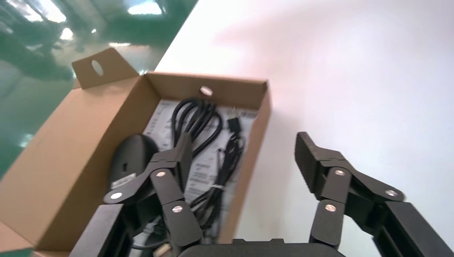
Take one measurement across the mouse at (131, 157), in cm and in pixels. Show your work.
Real size ≈ 8.0 cm
Opposite edges: (108, 190), (147, 136)
Apparent size = sqrt((147 - 108)^2 + (190 - 136)^2) = 67 px
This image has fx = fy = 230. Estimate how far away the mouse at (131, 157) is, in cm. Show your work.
Depth = focal length * real size / apparent size = 230 * 8.0 / 67 = 27.5 cm
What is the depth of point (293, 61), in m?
0.351
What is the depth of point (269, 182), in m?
0.258
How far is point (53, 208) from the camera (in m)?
0.258
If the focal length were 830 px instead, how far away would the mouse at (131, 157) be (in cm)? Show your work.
Depth = focal length * real size / apparent size = 830 * 8.0 / 67 = 99.1 cm
